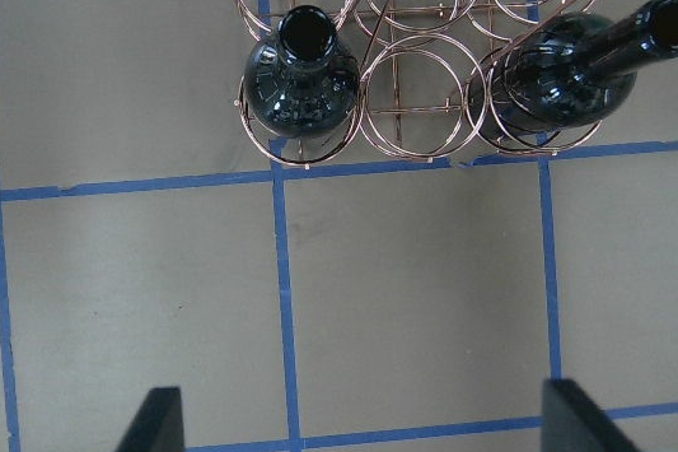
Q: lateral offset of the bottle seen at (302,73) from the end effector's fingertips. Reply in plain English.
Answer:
The sideways correction needed to align the end effector with the bottle seen at (302,73) is 0.018 m to the left.
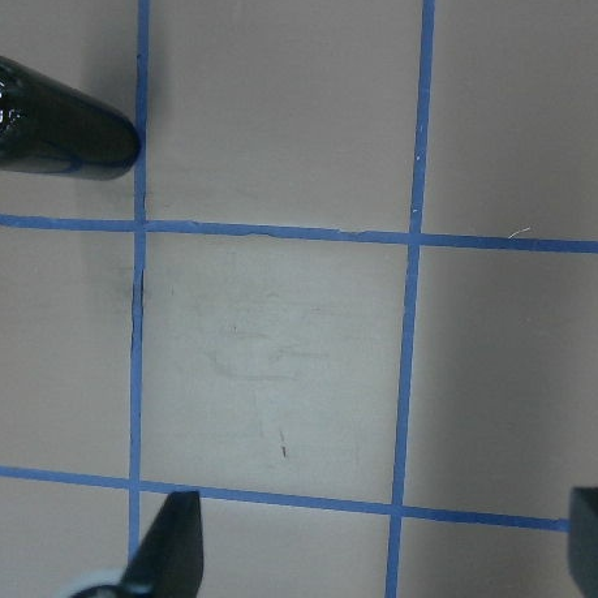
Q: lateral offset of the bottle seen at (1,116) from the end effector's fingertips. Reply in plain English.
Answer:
The sideways correction needed to align the end effector with the bottle seen at (1,116) is 0.212 m to the left.
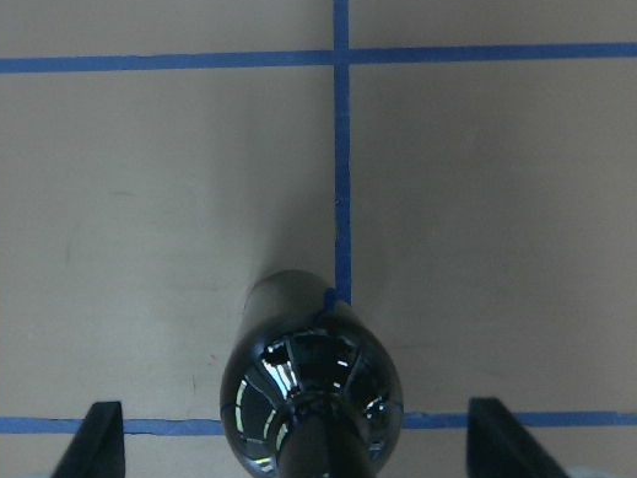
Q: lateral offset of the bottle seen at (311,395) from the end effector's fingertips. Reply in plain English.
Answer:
The sideways correction needed to align the end effector with the bottle seen at (311,395) is 0.011 m to the right.
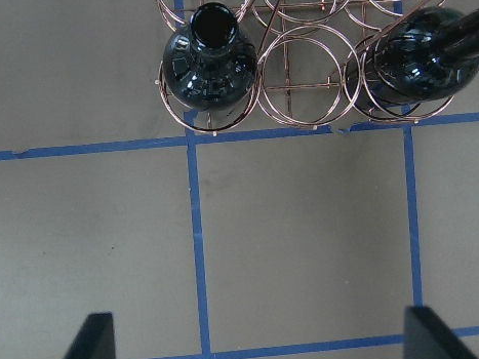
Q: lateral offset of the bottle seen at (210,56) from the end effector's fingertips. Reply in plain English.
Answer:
The sideways correction needed to align the end effector with the bottle seen at (210,56) is 0.018 m to the left.
